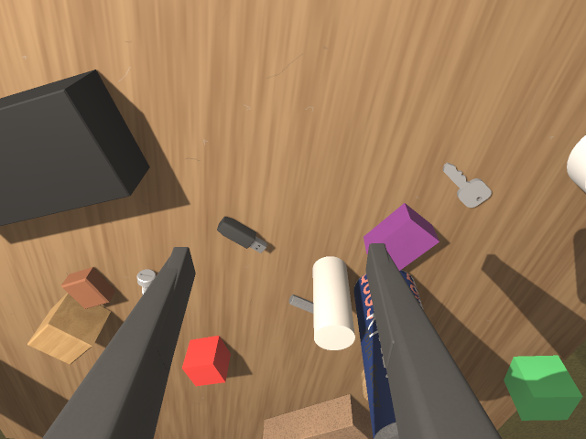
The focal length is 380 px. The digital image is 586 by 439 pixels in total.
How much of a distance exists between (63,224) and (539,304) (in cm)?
41.6

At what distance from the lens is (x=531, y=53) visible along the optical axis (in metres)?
0.224

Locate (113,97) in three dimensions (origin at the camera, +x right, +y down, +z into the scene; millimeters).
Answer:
(-115, -78, 246)

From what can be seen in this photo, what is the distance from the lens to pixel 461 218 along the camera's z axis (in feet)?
0.966

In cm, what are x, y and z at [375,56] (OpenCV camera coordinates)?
(4.9, -9.6, 22.7)

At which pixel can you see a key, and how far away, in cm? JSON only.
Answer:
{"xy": [468, 187], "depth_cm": 27.5}

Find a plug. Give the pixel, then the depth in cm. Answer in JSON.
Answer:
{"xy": [241, 234], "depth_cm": 29.5}

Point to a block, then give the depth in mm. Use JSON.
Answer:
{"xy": [403, 236], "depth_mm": 281}

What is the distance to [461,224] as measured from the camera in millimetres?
298

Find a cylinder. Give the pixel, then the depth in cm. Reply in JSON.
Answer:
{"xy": [331, 305], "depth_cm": 27.9}

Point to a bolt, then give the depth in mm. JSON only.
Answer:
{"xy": [146, 279], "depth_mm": 326}

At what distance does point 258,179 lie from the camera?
28.0cm

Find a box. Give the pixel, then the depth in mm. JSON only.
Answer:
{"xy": [64, 149], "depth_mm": 225}

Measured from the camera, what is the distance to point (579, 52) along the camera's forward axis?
22.3cm

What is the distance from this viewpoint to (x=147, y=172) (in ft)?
0.914

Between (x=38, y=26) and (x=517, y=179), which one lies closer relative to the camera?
(x=38, y=26)

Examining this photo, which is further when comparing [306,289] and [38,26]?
[306,289]

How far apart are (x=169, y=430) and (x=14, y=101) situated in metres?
0.457

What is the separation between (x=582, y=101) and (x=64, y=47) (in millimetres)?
318

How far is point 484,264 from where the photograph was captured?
12.69 inches

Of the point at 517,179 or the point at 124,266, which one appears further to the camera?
the point at 124,266

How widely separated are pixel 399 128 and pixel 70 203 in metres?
0.219

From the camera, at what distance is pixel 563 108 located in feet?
0.795
